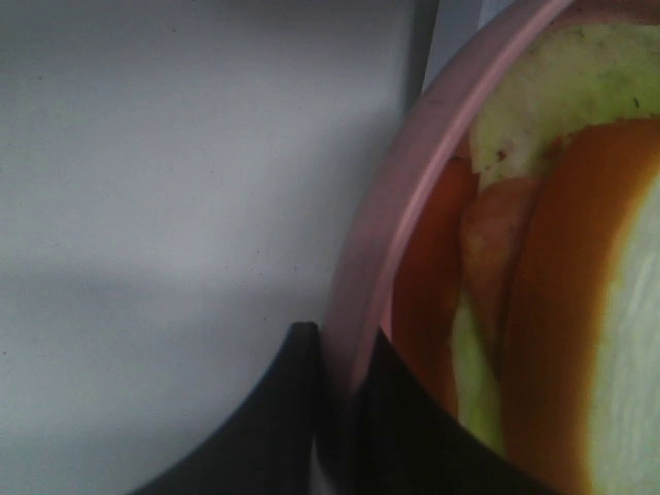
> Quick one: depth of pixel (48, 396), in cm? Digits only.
18.5
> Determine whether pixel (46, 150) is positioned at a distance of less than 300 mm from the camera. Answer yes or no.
Yes.
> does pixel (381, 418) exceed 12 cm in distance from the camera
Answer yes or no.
No.
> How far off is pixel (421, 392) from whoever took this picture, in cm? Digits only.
8.6
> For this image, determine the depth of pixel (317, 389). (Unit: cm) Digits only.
9.5
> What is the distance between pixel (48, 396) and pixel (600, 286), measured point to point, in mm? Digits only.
181
